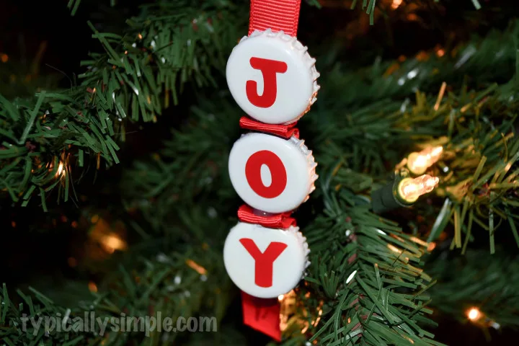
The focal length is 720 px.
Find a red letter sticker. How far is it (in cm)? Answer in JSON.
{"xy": [267, 81], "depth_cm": 23.3}
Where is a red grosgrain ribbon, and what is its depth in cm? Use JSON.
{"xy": [270, 127], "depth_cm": 23.9}
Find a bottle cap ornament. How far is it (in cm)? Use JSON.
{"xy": [272, 77], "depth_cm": 23.1}
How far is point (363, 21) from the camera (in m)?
0.315
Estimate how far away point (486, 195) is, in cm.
25.1
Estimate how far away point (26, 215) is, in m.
0.267
